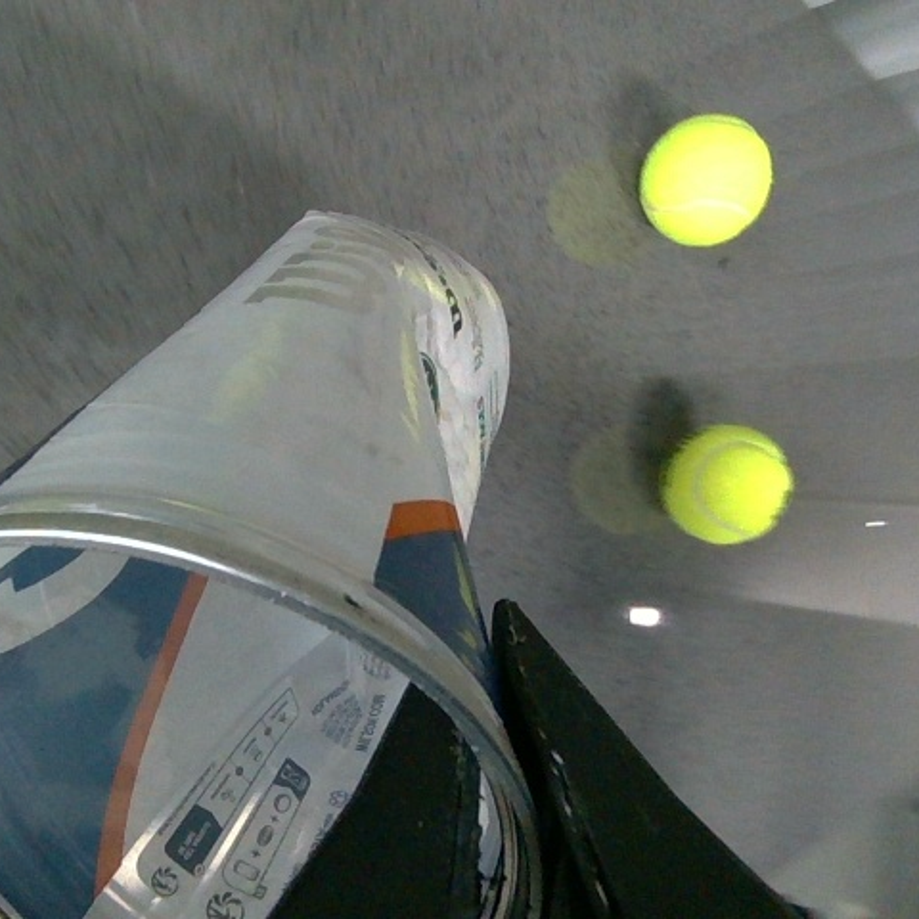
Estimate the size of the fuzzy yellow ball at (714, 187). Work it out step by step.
Actual size: about 6.5 cm
Edge pixels: (663, 136), (750, 223)
Size in pixels = sqrt((750 - 663)^2 + (223 - 136)^2) = 123 px
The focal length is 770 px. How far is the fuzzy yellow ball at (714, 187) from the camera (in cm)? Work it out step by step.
Depth = focal length * actual size / size in pixels = 770 * 6.5 / 123 = 40.7 cm
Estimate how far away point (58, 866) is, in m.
0.105
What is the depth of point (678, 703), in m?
0.464
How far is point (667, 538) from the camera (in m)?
0.452
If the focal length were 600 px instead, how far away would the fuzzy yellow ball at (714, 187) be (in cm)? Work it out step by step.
Depth = focal length * actual size / size in pixels = 600 * 6.5 / 123 = 31.7 cm
